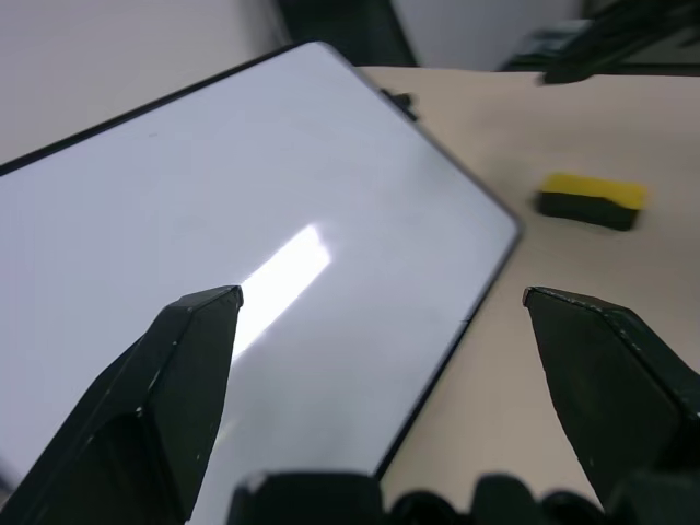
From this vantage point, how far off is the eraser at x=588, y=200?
approximately 12.1 in

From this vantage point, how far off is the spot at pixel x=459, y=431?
approximately 7.9 in

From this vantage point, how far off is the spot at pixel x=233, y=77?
approximately 9.7 in

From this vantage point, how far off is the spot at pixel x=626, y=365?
approximately 2.7 in

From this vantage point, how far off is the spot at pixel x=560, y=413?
approximately 3.4 in

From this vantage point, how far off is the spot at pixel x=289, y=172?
approximately 9.0 in

